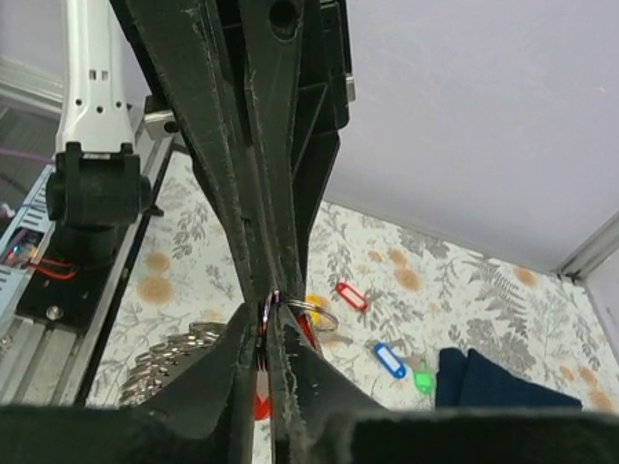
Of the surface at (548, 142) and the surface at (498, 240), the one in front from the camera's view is the surface at (548, 142).
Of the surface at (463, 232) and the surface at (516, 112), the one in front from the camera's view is the surface at (516, 112).
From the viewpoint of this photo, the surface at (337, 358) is 615 mm away.
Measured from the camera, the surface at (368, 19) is 707 mm away.
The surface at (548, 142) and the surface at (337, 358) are 472 mm apart.
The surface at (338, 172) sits 869 mm from the camera.
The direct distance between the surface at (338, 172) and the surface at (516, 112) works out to 270 mm.
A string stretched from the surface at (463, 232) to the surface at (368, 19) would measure 408 mm.
